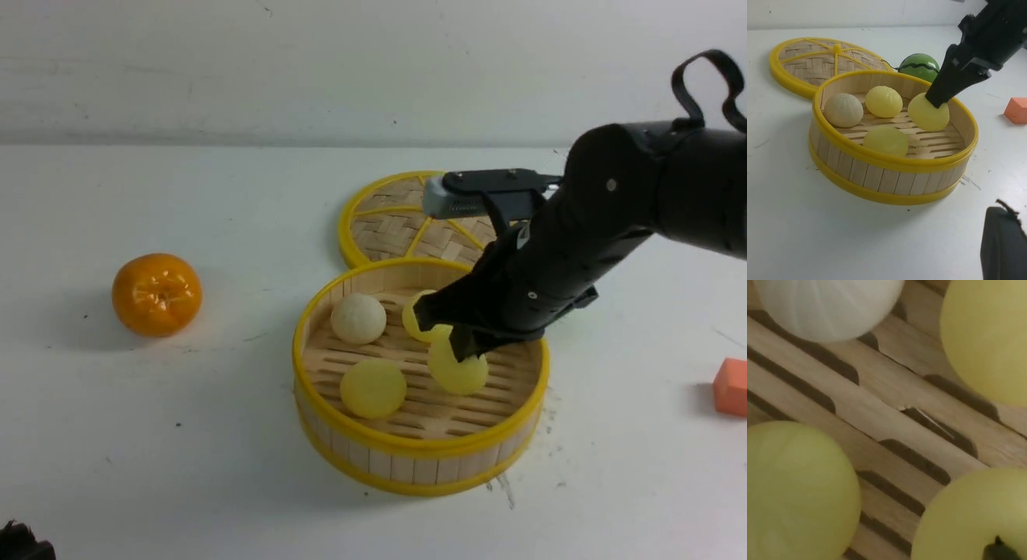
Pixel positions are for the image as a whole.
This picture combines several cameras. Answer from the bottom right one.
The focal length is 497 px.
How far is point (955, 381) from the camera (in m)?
0.18
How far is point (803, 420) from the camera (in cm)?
18.9
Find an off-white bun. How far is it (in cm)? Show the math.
Location: (830, 292)
Edge pixels: (759, 298), (897, 298)
Apparent span = 897 - 759 = 138 px
Physical span: about 4.6 cm
Distance from the camera = focal length * physical span / apparent span = 497 * 4.6 / 138 = 16.6 cm
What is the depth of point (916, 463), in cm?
18.0
